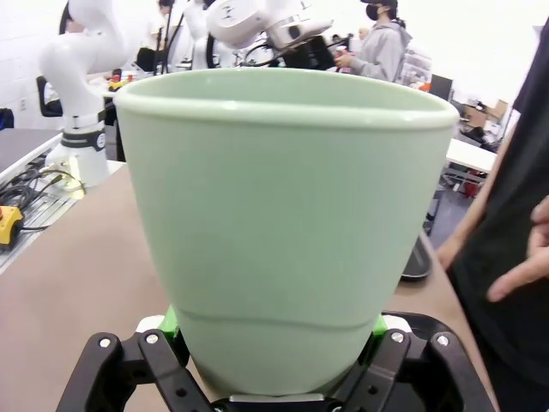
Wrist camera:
Comparing the spot at (455, 84) and the spot at (86, 23), the smaller distance from the camera belongs to the spot at (86, 23).
As far as I can tell, the spot at (383, 57) is 79 inches from the camera.
The real-world distance between the spot at (455, 84) and the spot at (86, 23) is approximately 163 inches.
The range from the camera to the spot at (447, 319) is 14 inches.
The camera is separated from the spot at (142, 336) by 4 inches.
The straight-line distance between the spot at (383, 57) and the spot at (273, 210) is 95 inches.
The range from the camera to the spot at (273, 210) is 2 inches.
